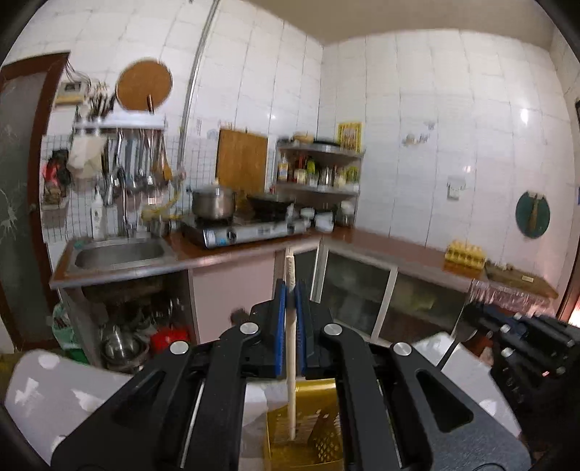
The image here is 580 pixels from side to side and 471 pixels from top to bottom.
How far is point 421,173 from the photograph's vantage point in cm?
148.4

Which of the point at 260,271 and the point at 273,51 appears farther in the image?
the point at 273,51

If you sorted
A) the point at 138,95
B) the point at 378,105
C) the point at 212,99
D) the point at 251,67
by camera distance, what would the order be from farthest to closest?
the point at 378,105 → the point at 251,67 → the point at 212,99 → the point at 138,95

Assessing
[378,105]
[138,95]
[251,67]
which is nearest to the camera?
[138,95]

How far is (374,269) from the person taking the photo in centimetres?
126.0

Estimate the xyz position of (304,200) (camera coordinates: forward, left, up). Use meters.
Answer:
(2.047, -0.136, 0.280)

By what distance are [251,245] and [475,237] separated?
1561 millimetres

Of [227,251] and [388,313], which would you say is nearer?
[227,251]

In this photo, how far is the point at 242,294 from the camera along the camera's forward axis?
1185mm

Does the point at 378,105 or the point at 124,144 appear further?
the point at 378,105

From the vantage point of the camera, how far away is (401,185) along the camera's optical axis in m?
1.612

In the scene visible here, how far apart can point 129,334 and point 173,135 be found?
3.876 ft

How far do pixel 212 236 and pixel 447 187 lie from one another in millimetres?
1609

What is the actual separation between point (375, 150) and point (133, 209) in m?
1.851

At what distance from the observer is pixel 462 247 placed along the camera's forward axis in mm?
1150

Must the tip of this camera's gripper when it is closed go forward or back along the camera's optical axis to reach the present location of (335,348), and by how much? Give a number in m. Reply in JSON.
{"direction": "back", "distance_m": 0.060}

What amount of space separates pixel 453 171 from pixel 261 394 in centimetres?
176.1

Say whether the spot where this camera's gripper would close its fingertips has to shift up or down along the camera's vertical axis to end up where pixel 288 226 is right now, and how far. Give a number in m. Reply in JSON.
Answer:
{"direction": "up", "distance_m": 0.064}

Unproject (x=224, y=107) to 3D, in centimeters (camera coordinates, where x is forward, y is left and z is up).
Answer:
(136.9, 46.5, 87.6)

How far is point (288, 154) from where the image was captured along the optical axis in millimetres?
1826

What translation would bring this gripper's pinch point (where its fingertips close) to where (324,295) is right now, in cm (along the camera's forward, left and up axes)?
(143.7, -25.2, -43.5)

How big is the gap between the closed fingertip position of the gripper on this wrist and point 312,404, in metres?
0.161

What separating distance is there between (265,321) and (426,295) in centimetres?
131.2

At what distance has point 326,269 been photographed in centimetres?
152.6

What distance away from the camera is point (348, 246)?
136.5 cm

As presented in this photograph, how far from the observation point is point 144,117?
3.159ft

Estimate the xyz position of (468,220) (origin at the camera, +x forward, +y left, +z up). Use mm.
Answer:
(1259, -1306, 80)
